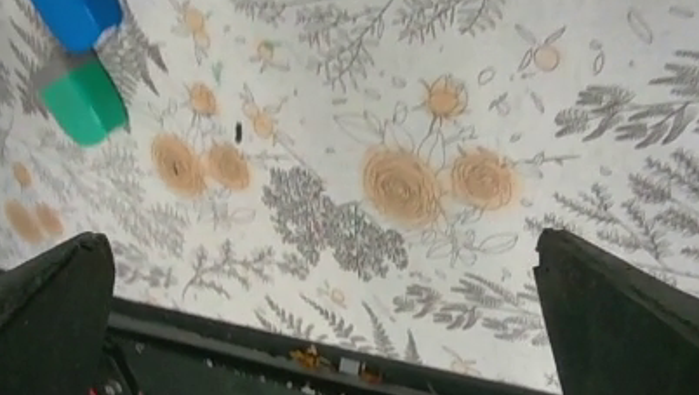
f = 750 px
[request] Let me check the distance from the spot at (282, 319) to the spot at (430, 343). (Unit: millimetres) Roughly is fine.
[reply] 101 mm.
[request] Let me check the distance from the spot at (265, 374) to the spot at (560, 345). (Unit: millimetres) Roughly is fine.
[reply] 381 mm.
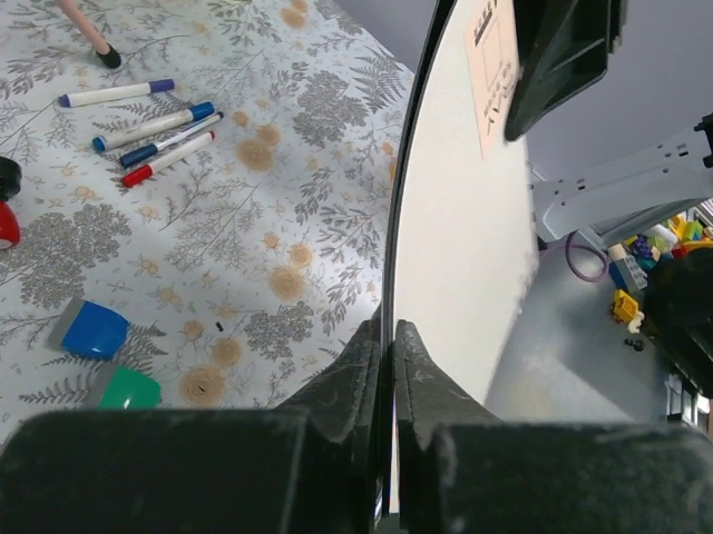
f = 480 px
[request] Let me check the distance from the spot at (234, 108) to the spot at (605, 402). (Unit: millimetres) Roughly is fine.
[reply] 695 mm.
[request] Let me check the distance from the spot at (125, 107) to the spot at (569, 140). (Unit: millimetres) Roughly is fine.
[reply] 693 mm.
